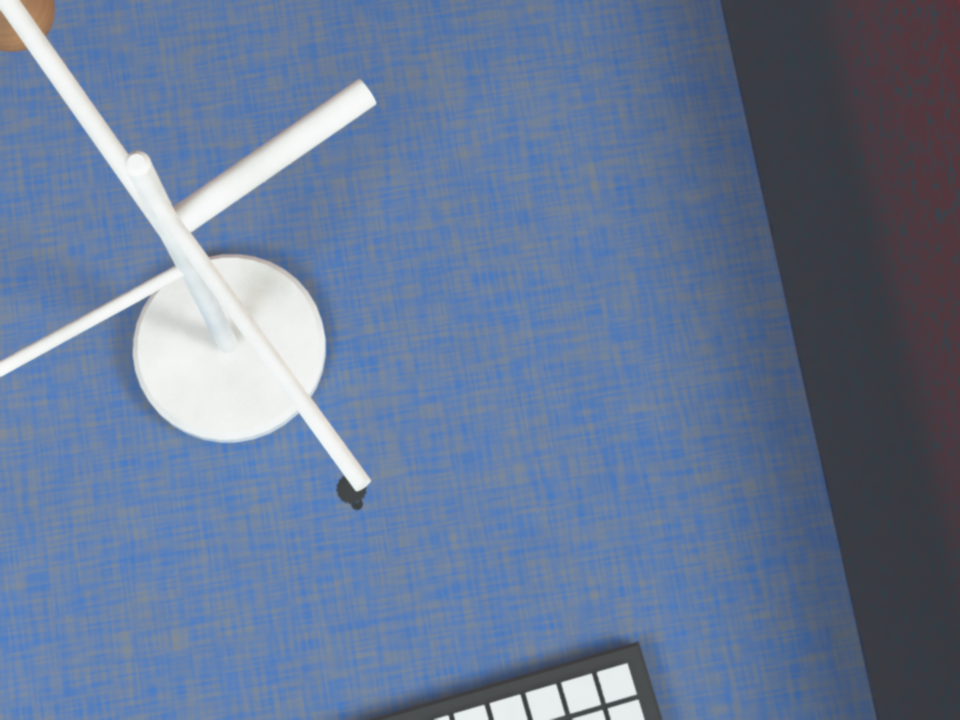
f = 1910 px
Q: At what distance from the camera does the bolt at <350, 493> appear?
A: 75.2 cm
B: 145.9 cm
A: A
Q: Give me the depth of pixel <179, 392>.
A: 71.0 cm
B: 101.2 cm
A: B
Q: How far are the bolt at <350, 493> and pixel <91, 585> from each other?
A: 30.0 cm
B: 63.8 cm
A: A
Q: Not the pixel distance, the real one: how far is pixel <305, 386> from pixel <870, 202>?
A: 101.3 cm
B: 37.3 cm
C: 61.5 cm
A: B
